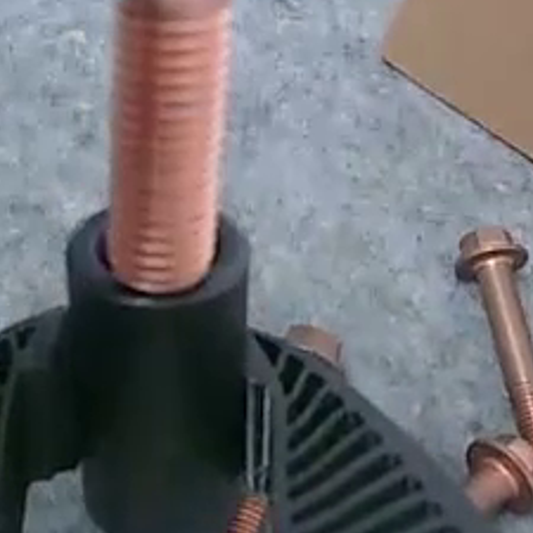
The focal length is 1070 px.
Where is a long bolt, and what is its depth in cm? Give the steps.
Location: (501, 484)
Edge pixels: (503, 437), (503, 510)
Size in the image = 510 - 437 = 73 px
Real size: about 1.7 cm
Distance = focal length * real size / size in the image = 1070 * 1.7 / 73 = 24.9 cm
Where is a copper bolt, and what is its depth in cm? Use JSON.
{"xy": [491, 254], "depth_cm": 29.8}
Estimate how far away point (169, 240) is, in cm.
10.8
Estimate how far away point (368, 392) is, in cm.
27.6
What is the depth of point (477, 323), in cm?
29.9
